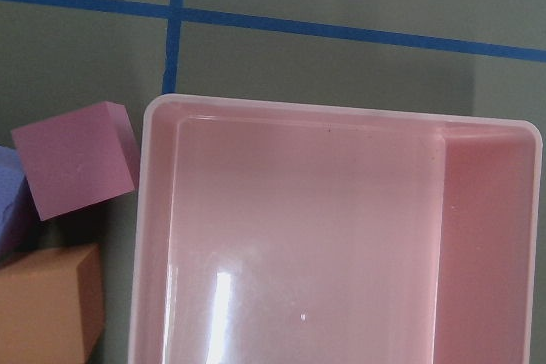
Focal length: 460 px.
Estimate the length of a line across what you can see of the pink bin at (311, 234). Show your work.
True size ≈ 25.0 cm
Opposite edges: (137, 228), (534, 253)
Apparent size = √((534 − 137)² + (253 − 228)²) = 398 px
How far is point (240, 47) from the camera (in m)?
0.367
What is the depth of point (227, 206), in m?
0.365
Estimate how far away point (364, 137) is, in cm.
38.1
